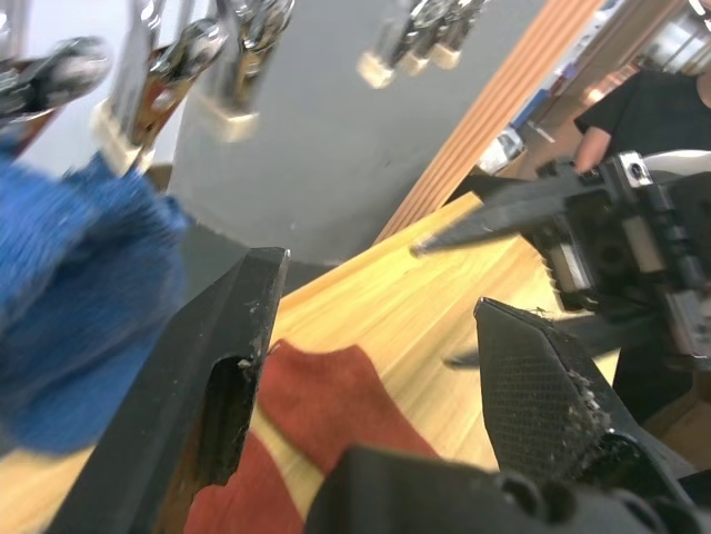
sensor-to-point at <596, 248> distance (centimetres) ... 15.1
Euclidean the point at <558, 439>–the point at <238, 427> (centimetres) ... 5.0
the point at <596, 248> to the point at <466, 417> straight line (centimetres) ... 21.7
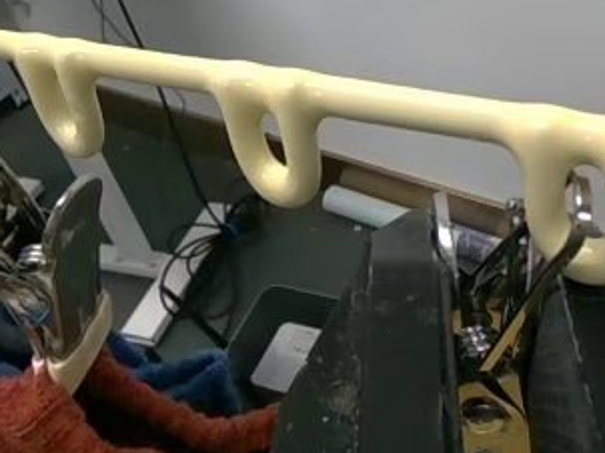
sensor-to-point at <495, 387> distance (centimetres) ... 8.6
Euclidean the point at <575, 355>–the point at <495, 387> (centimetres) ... 1.7
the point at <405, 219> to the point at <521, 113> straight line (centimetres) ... 2.0
